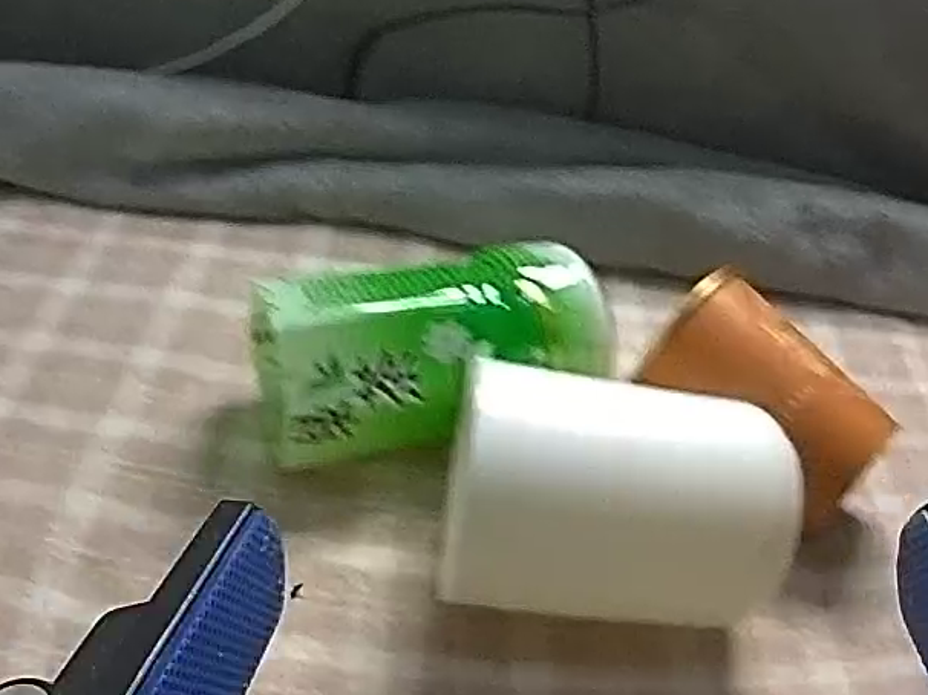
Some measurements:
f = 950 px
Question: Is the horizontal gap from the orange cup @ column 725, row 343 to the left edge bigger than half the image width?
Answer: Yes

Question: Tapping the orange cup @ column 725, row 343 on its right edge sends it which way, toward the centre or away from the centre of the image?
Answer: Toward the centre

Question: If the photo is trimmed a little at a time from the bottom, which of the orange cup @ column 725, row 343 or the white cup @ column 596, row 496 gets cut off first?
Answer: The white cup

